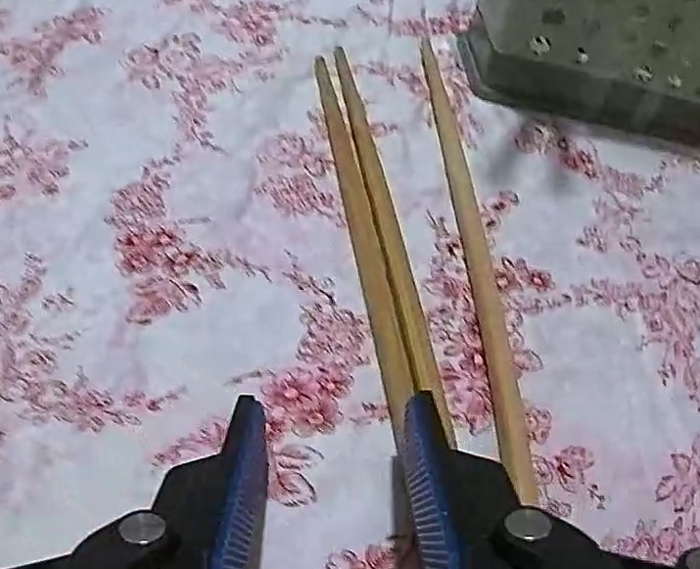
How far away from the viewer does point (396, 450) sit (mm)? 148 mm
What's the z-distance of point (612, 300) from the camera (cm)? 19.3 cm
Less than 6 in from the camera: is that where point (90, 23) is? no
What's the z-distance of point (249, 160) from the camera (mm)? 200 mm
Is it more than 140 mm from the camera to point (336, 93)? yes
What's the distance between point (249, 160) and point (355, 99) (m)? 0.054 m
